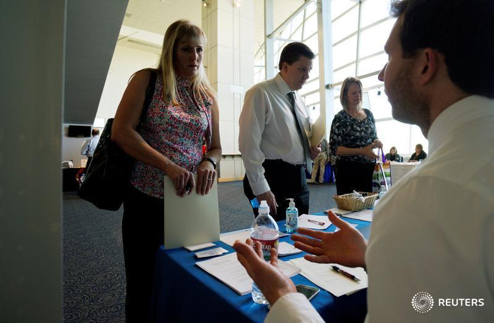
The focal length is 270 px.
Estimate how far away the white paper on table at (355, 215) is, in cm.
159.6
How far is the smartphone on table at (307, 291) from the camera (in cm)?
73.2
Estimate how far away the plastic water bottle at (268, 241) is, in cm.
101.9
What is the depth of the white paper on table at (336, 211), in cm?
171.0
